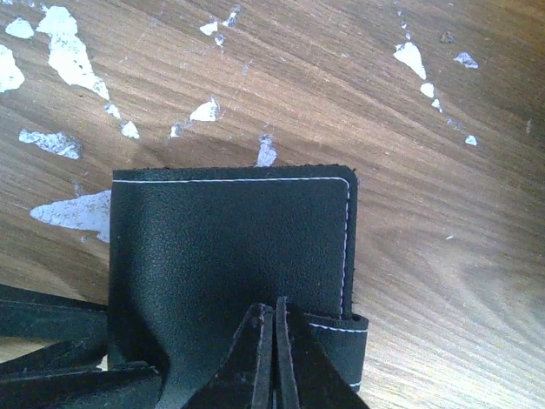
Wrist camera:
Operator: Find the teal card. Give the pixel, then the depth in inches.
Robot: I can't see the teal card here.
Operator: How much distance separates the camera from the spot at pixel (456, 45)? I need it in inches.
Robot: The distance from the camera to the spot at pixel (456, 45) is 4.4 inches.
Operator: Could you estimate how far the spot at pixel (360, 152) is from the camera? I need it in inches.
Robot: From where the picture was taken, the spot at pixel (360, 152) is about 4.5 inches away.
